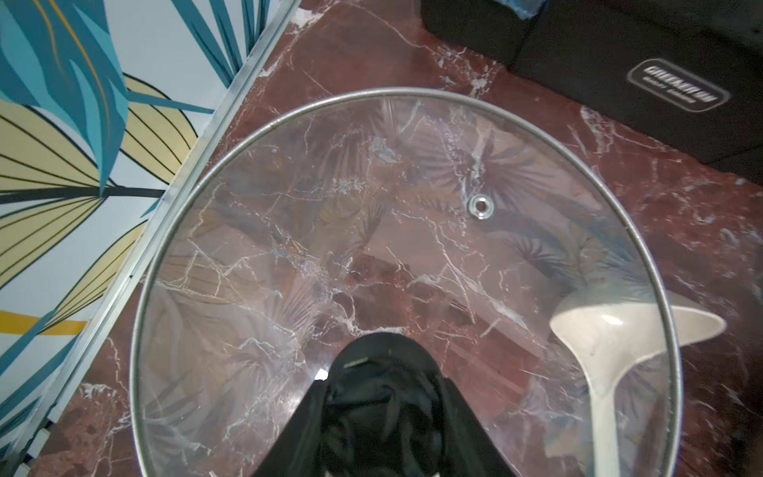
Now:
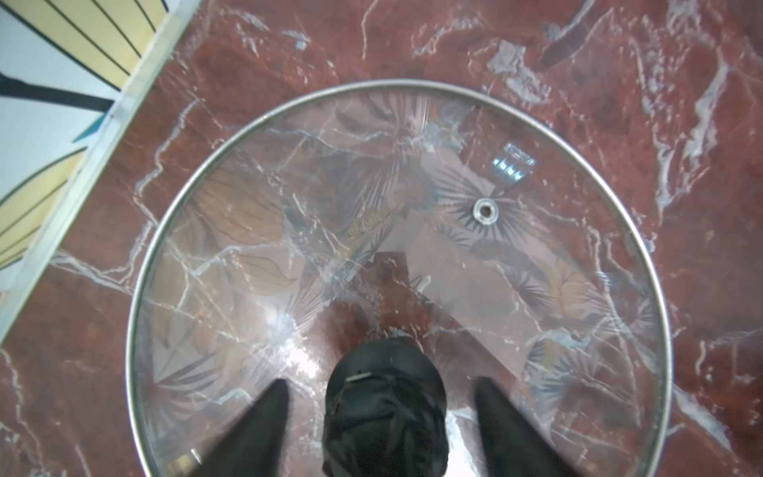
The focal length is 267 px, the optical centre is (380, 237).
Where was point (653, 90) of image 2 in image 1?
[451, 147]
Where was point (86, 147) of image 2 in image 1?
[147, 219]
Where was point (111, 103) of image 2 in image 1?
[163, 191]
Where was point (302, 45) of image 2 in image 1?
[274, 150]
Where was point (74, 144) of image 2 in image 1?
[141, 218]
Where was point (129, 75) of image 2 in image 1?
[173, 174]
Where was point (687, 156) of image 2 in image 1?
[473, 176]
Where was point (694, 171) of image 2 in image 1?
[478, 183]
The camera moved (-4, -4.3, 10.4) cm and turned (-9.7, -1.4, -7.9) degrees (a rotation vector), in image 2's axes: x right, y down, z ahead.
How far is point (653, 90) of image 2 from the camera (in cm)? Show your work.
Same point in image 1: (451, 147)
Lens distortion: small, but non-square pixels can throw off triangulation
Depth by eye ≈ 11.9 cm
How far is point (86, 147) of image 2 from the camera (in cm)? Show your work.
Same point in image 1: (147, 219)
Lens distortion: small
With the camera's turn undone = (147, 219) rotated by (9.7, 1.4, 7.9) degrees = (158, 141)
Disparity in x = 158 - 86 = 72 px
Pixels from centre = 158 - 380 = -222 px
Depth = (focal length · move right - pixels from centre · move ahead) / disparity = (267 · (-4) - (-222) · 10.4) / 72 = (-1068 - (-2308.8)) / 72 = 1240.8 / 72 = 17.2 cm
